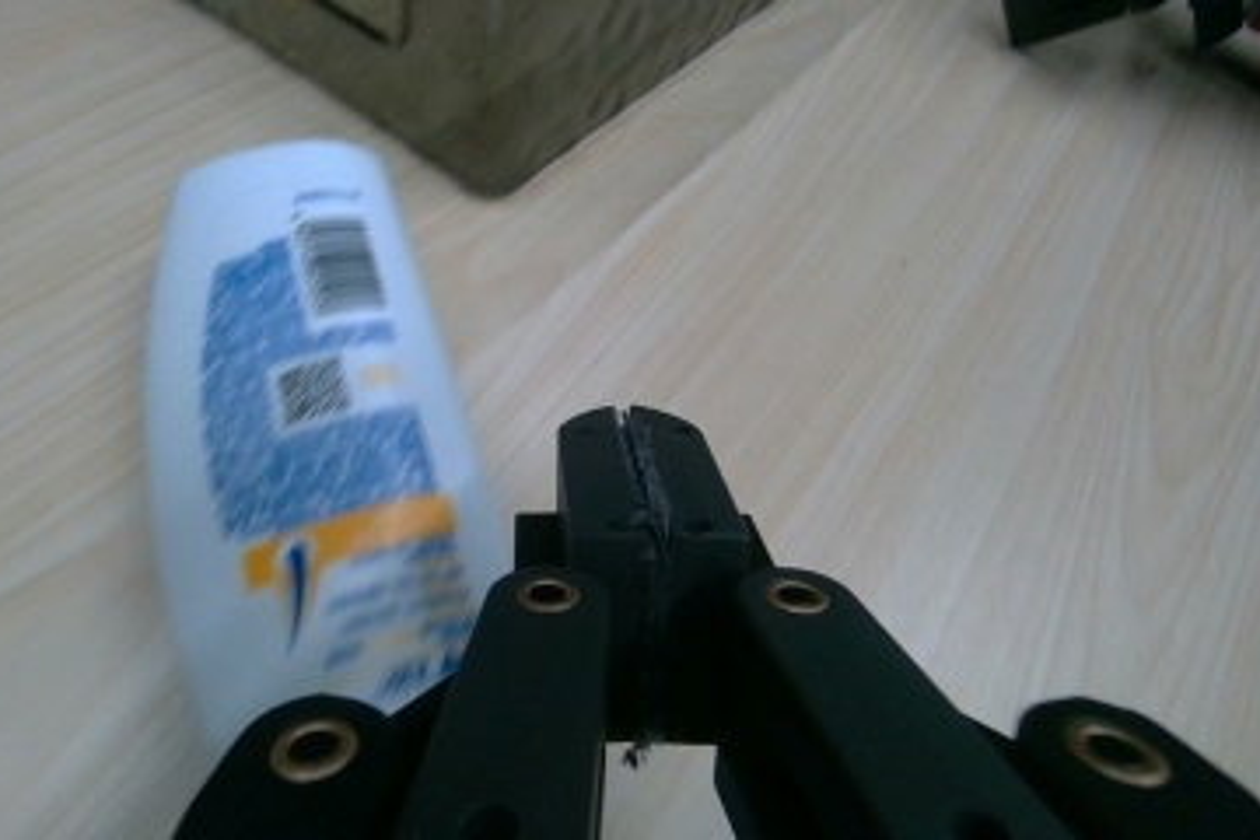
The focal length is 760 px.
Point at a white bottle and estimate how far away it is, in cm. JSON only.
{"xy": [327, 523], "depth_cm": 12.5}
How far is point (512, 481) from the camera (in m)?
0.175
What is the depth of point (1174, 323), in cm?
23.9
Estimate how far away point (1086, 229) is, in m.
0.259
